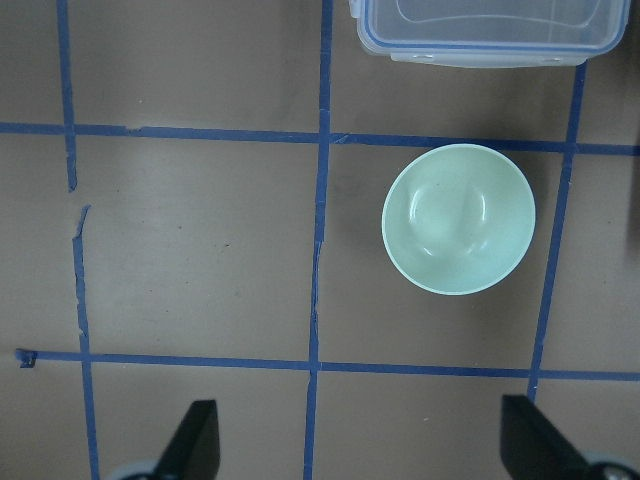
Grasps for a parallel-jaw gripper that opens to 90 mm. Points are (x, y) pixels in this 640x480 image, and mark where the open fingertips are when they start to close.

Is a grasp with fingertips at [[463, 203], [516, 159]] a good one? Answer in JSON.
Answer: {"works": true}

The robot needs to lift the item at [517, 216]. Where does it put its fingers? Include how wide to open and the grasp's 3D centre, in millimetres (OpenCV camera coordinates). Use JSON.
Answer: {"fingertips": [[460, 202], [500, 145]], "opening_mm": 62, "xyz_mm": [146, -61, 430]}

